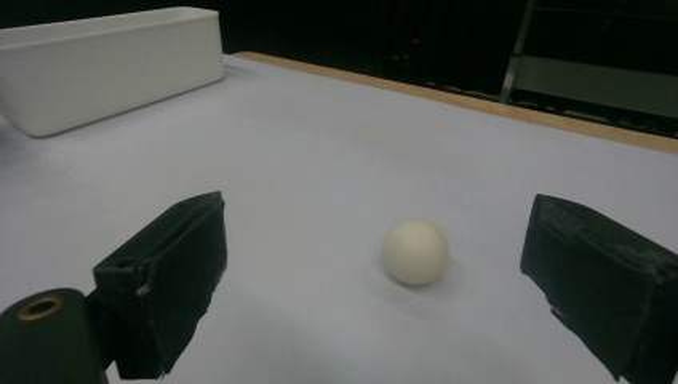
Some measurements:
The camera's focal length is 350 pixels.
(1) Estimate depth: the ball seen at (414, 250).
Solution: 8 inches
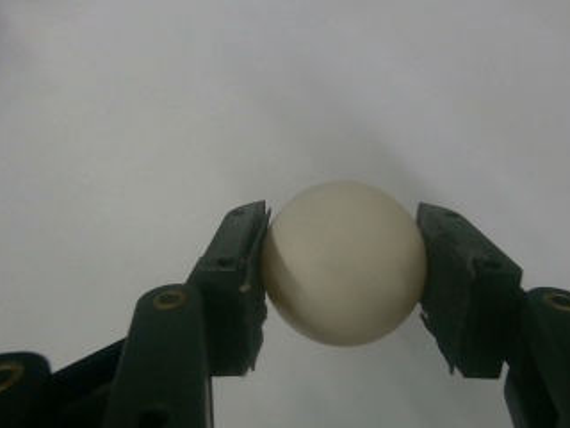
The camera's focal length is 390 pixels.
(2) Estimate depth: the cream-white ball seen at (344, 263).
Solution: 3 inches
